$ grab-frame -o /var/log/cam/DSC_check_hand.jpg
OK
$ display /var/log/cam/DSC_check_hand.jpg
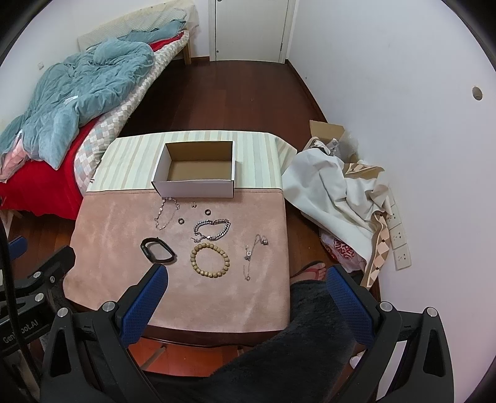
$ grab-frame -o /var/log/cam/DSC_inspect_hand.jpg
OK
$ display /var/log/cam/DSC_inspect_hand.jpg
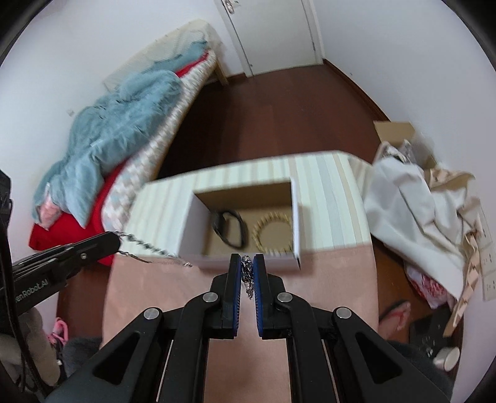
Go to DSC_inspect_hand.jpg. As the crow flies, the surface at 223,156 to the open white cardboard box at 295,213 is 100.8 cm.
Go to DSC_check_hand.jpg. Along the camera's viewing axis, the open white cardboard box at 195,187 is 40.8 cm out.
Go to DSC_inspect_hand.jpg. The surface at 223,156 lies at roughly 117.1 cm from the camera.
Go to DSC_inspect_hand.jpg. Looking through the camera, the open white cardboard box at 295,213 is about 24.9 cm away.
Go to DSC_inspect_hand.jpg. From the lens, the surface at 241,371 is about 21.6 cm away.
